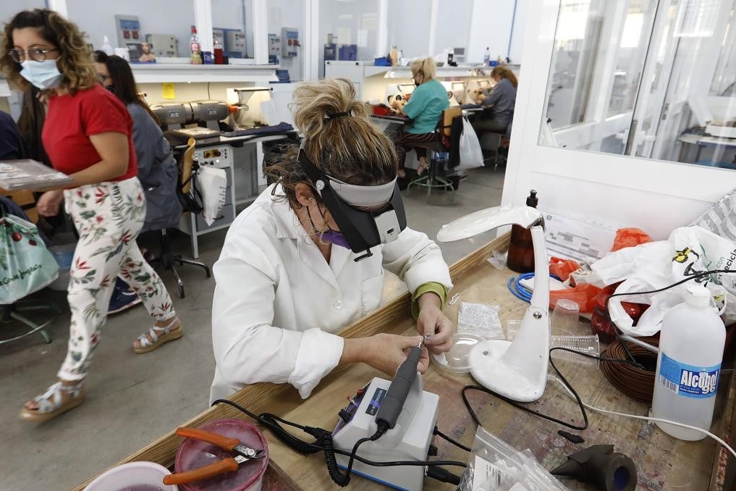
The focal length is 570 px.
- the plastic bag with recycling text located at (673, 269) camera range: 1.239 metres
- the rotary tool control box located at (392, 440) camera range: 0.831 metres
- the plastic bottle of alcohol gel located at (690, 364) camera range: 0.950 metres
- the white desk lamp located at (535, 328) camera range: 1.087 metres
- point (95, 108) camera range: 1.799 metres
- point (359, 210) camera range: 1.032 metres
